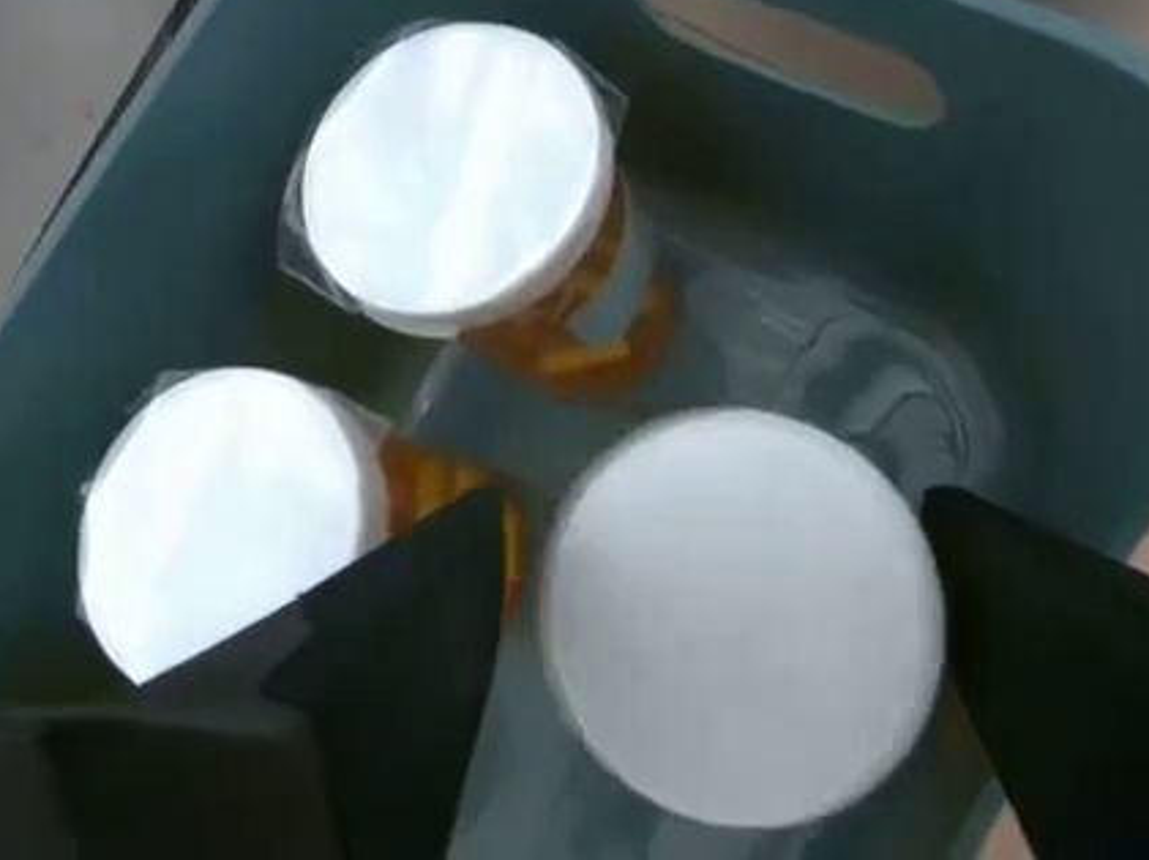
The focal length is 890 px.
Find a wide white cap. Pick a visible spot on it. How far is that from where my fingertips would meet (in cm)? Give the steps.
Where the fingertips would meet: pixel (719, 531), depth ≈ 11.0 cm
Wide white cap: pixel (457, 165), depth ≈ 11.8 cm
Forward = object depth - fingertip depth = 11.8 - 11.0 = 0.8 cm
Right of the fingertips ≈ -3.4 cm
Down from the fingertips ≈ -4.7 cm
Total distance = √(forward² + right² + down²) = √(0.8² + (-3.4)² + (-4.7)²) = 5.9 cm
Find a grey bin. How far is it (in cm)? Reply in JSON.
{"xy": [1082, 219], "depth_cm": 10.9}
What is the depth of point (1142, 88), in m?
0.088
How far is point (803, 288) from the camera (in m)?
0.171
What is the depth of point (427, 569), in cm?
8.2
